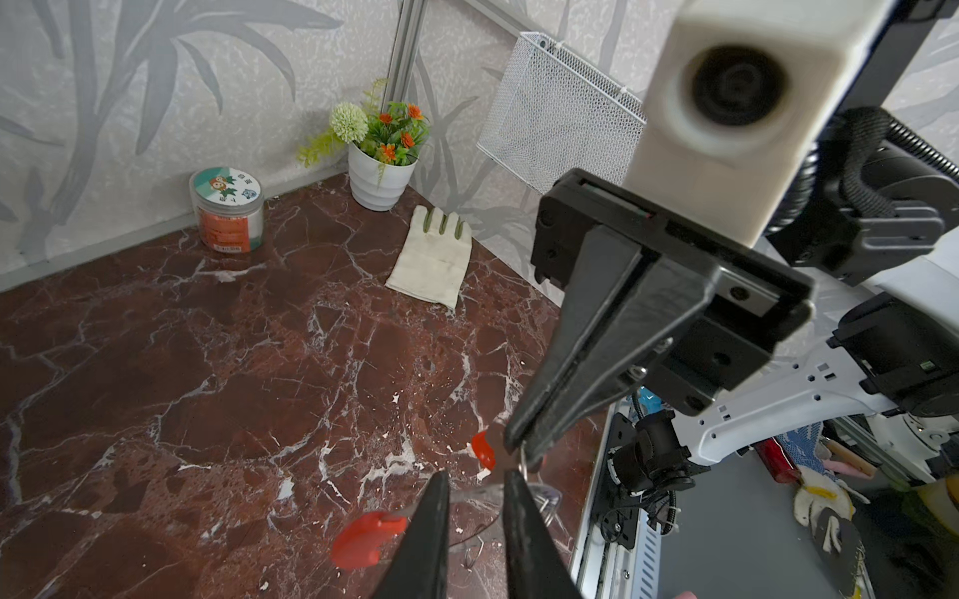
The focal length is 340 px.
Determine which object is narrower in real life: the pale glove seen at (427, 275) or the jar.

jar

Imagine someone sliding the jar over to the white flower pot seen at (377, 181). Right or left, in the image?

right

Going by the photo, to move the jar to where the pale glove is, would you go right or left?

right

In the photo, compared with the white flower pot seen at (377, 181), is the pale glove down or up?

down

